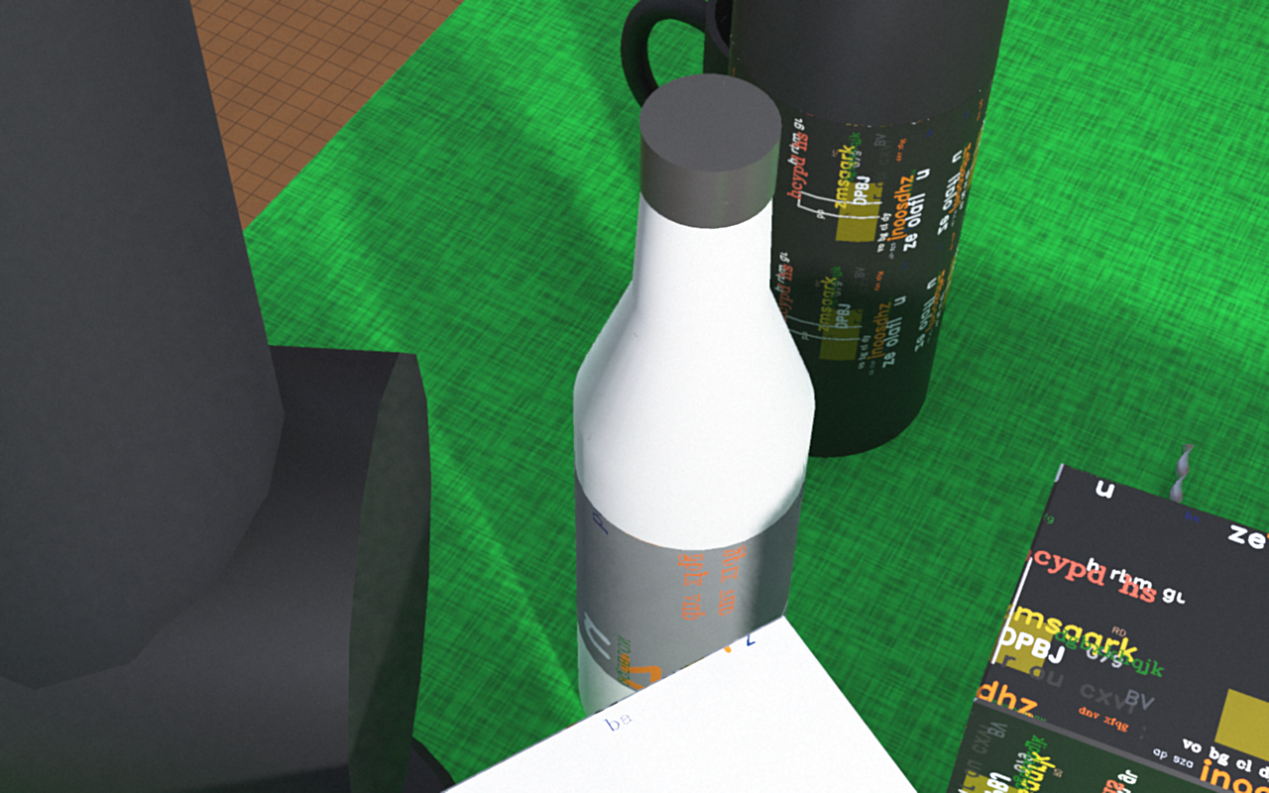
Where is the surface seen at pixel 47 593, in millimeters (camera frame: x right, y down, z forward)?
(-96, 32, 313)

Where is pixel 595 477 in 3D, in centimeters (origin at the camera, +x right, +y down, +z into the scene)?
(-1.0, 2.0, 47.4)

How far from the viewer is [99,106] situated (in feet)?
0.81

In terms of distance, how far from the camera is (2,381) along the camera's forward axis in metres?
0.27

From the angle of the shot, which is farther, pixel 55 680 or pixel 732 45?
pixel 732 45

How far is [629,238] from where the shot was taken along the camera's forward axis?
701 millimetres

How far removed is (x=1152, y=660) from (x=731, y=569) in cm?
14.0

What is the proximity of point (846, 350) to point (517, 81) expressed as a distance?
0.22 metres

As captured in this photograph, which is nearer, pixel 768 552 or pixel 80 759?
pixel 80 759

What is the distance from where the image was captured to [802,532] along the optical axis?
620 millimetres

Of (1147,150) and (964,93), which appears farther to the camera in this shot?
(1147,150)

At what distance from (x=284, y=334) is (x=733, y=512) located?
25.5cm

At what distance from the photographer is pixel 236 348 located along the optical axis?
12.17 inches

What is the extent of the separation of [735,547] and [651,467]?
0.04m

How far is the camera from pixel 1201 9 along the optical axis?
2.576ft

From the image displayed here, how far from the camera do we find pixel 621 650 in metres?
0.53

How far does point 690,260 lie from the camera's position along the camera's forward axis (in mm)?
418

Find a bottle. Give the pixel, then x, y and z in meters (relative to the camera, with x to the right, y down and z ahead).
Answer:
(690, 405), at (0.013, 0.002, 0.446)
